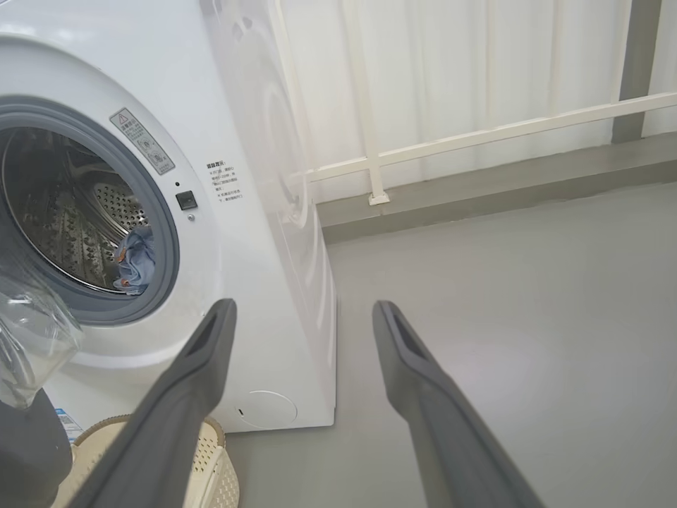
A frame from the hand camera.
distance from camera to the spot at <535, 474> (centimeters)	47.2
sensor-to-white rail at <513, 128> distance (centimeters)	113.4
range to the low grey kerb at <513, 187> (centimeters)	110.6
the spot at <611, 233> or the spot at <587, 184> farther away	spot at <587, 184>
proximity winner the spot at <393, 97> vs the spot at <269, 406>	spot at <269, 406>
